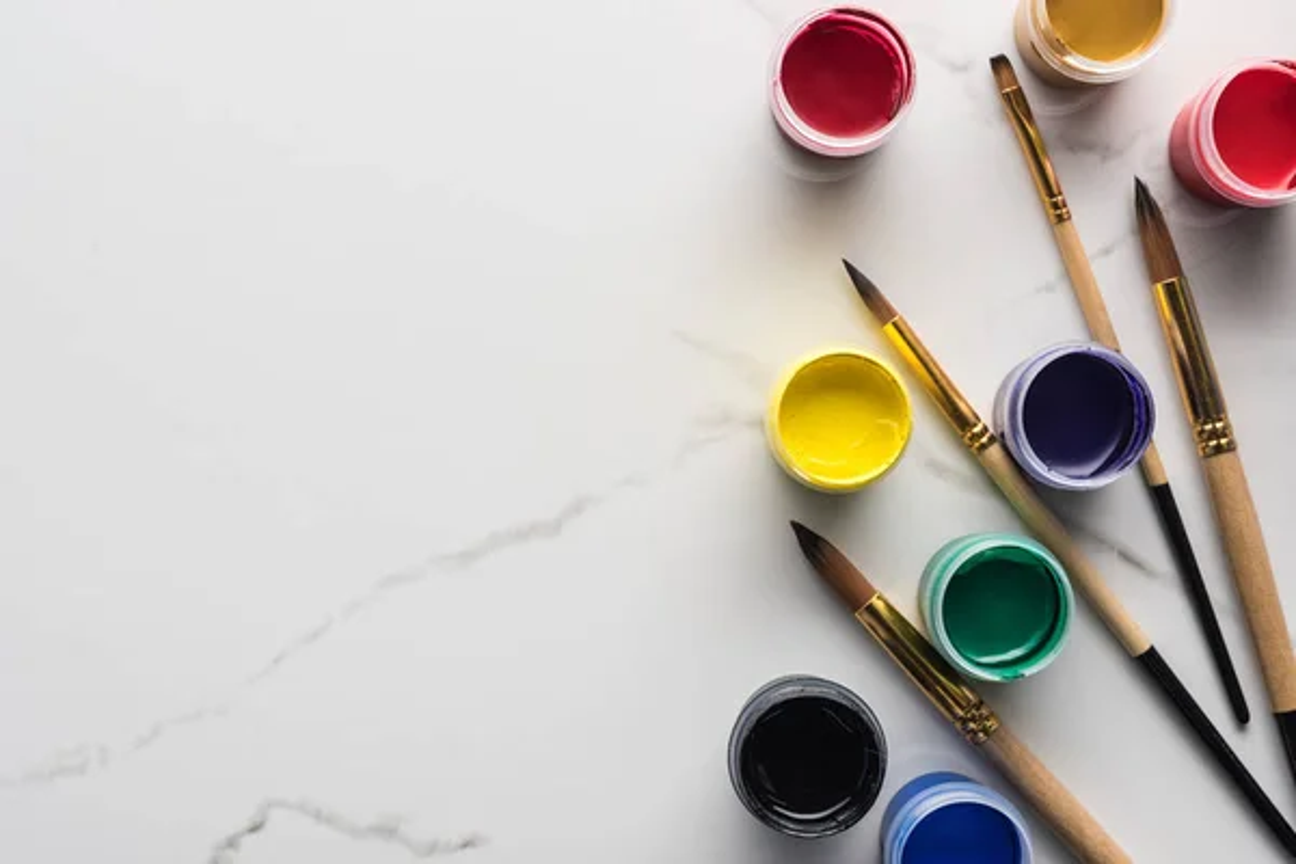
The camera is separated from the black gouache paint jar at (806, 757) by 50cm.
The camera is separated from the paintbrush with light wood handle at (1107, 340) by 51cm.
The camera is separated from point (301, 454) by 52cm.
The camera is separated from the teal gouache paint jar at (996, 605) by 51cm.
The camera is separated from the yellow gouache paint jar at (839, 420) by 50cm.
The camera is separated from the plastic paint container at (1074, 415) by 51cm.
